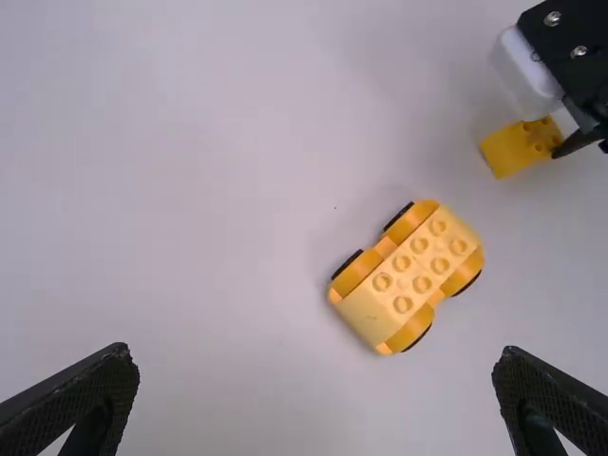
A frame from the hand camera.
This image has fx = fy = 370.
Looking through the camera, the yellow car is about 19.9 centimeters away.
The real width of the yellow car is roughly 5.0 centimeters.
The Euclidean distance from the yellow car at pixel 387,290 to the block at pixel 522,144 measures 15.2 centimeters.
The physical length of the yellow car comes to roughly 8.9 centimeters.
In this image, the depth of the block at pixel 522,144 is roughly 25.6 centimeters.
